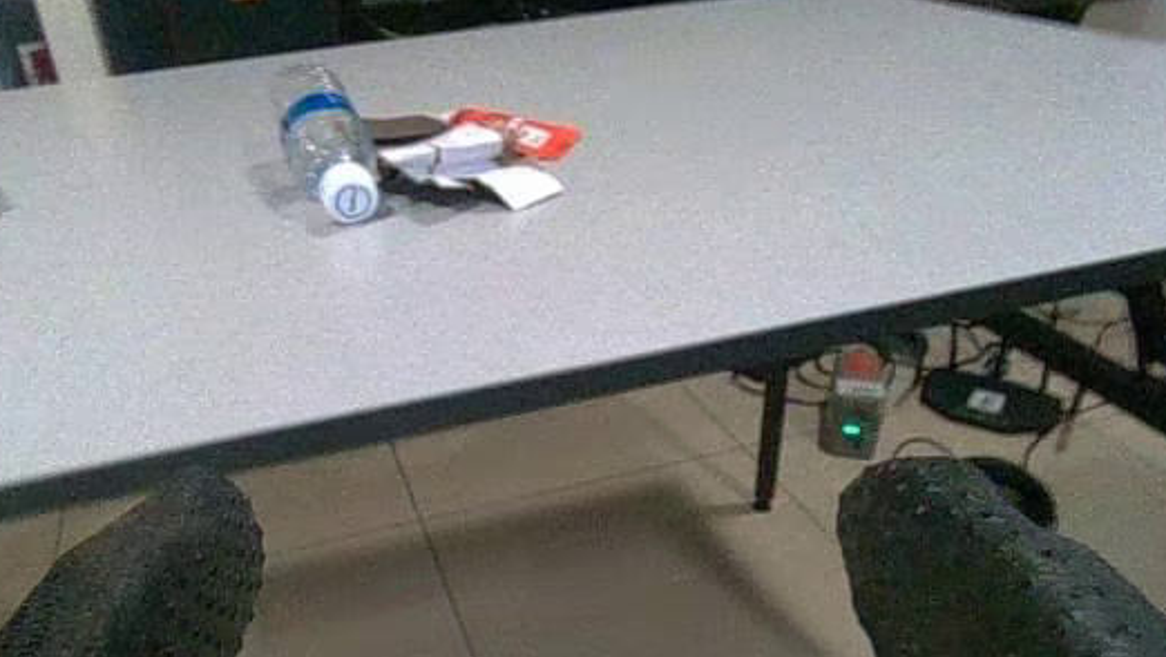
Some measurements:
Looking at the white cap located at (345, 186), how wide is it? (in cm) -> 3.2 cm
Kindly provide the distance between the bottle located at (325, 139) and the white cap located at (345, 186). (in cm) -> 5.2 cm
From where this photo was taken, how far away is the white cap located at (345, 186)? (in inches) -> 19.5 in
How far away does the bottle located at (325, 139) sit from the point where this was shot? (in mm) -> 529 mm
